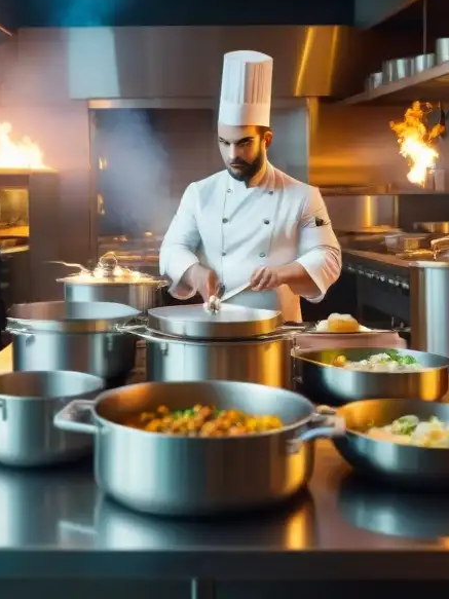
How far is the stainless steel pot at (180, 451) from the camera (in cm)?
117.5
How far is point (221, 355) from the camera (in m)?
1.606
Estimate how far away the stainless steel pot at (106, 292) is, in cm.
269.1
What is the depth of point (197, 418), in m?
1.320
